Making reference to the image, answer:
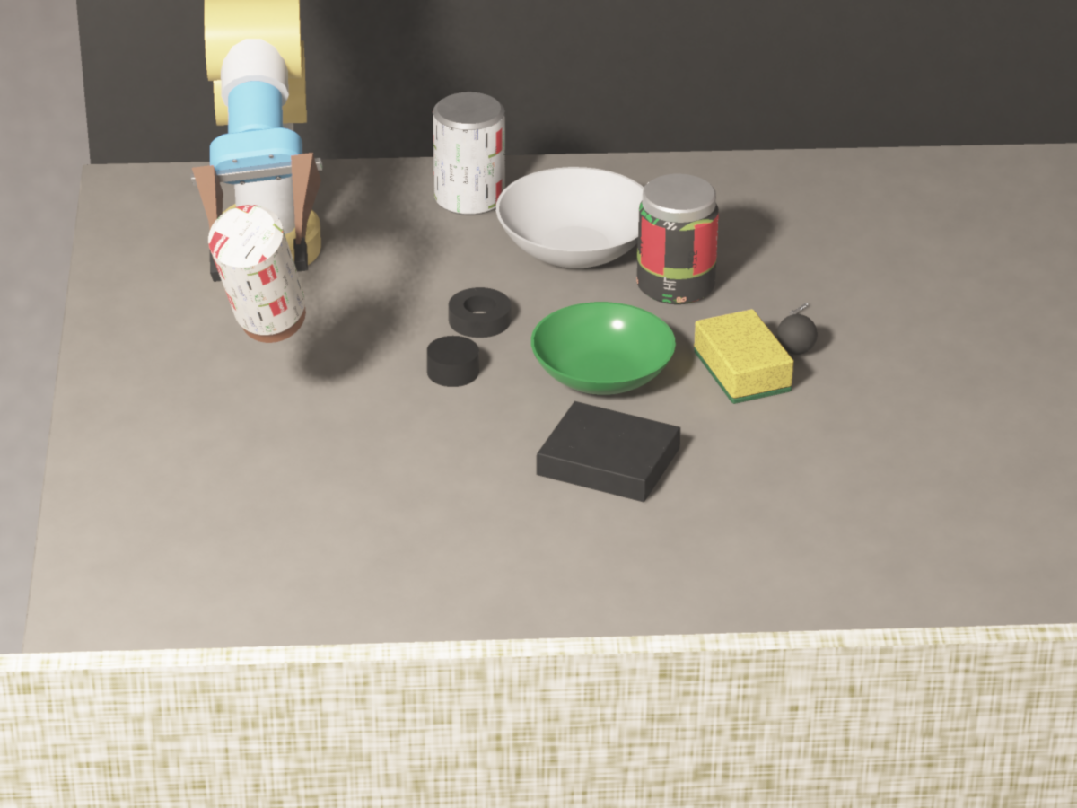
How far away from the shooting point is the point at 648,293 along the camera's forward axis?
10.394 ft

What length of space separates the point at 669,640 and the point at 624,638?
3.4 centimetres

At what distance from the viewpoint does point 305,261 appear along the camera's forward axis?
9.378 ft

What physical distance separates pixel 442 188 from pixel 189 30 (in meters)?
0.40

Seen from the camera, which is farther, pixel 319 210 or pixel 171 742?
pixel 319 210

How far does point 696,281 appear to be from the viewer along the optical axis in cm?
315.1

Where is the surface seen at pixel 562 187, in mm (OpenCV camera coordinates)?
(25, -226, 3293)

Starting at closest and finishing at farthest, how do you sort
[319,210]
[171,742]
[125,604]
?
[171,742], [125,604], [319,210]

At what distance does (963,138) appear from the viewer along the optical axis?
11.902 feet

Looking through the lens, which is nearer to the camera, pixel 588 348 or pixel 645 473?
pixel 645 473

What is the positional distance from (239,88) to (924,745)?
0.94 metres

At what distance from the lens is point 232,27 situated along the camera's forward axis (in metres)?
2.97

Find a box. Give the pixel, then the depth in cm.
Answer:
(608, 451), 292.1 cm

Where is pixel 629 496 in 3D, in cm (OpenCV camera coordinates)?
(8.4, 8.5, 290.1)

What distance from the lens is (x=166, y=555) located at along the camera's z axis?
9.287ft

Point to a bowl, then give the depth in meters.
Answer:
(572, 215), 3.289 meters

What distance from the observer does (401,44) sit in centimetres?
351.8

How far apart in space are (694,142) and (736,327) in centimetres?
58.7

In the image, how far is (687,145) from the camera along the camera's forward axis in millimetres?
3614
